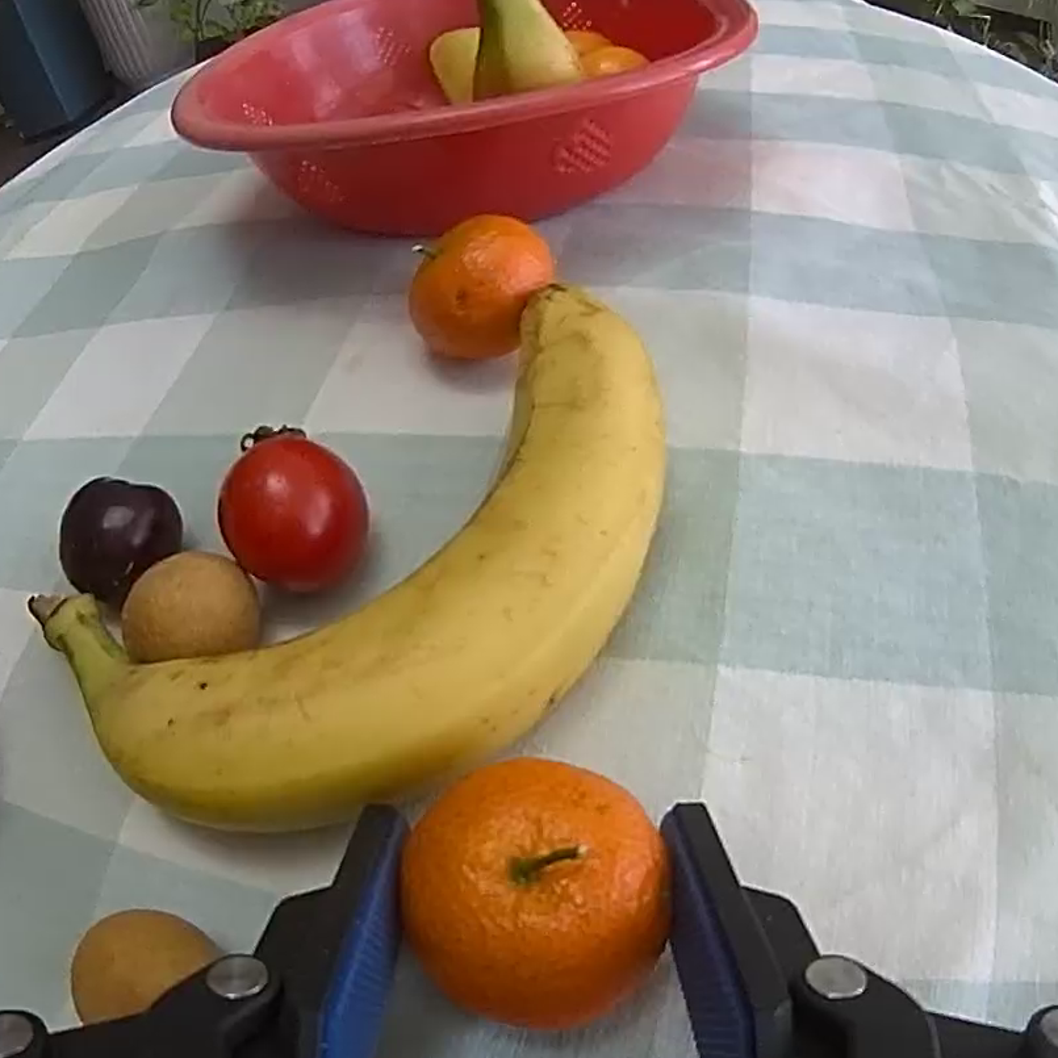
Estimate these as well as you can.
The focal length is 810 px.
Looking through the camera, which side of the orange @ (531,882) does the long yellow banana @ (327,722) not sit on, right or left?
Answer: Right
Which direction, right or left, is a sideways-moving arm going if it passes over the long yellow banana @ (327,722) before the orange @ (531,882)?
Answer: Right
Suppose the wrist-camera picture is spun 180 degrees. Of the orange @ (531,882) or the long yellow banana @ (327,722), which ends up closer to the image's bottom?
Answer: The long yellow banana
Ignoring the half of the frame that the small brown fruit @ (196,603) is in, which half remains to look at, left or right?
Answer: Right
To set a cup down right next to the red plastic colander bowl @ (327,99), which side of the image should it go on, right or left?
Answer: Left
